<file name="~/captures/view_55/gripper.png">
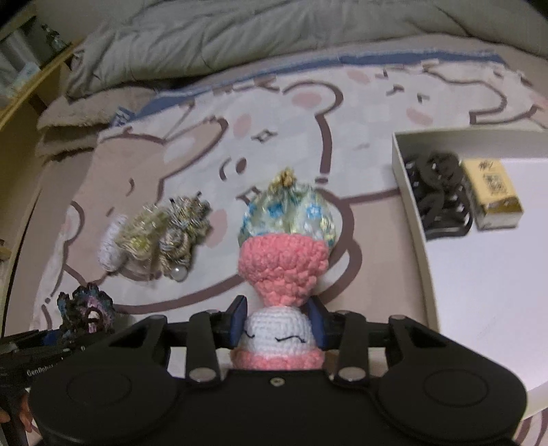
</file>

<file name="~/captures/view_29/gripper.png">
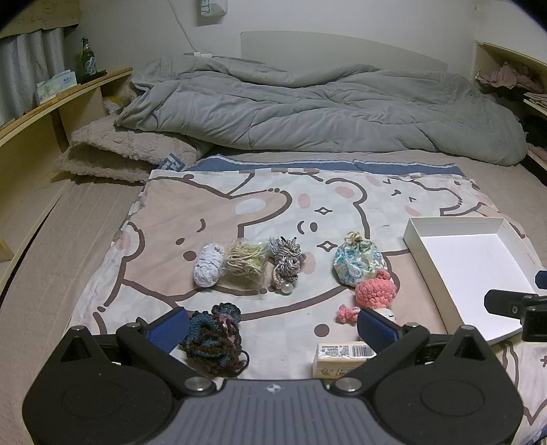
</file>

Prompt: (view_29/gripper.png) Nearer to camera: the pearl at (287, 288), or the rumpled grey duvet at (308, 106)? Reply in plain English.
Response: In the comparison between the pearl at (287, 288) and the rumpled grey duvet at (308, 106), the closer to the camera is the pearl.

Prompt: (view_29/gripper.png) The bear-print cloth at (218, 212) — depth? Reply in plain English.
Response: The estimated depth of the bear-print cloth at (218, 212) from the camera is 539 mm.

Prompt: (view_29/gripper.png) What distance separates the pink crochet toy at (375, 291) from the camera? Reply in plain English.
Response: The image puts the pink crochet toy at (375, 291) at a depth of 333 mm.

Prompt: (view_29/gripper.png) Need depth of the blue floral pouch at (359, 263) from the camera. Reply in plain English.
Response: The depth of the blue floral pouch at (359, 263) is 391 mm.

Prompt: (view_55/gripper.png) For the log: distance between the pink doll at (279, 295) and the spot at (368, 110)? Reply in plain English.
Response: The vector from the pink doll at (279, 295) to the spot at (368, 110) has a length of 304 mm.

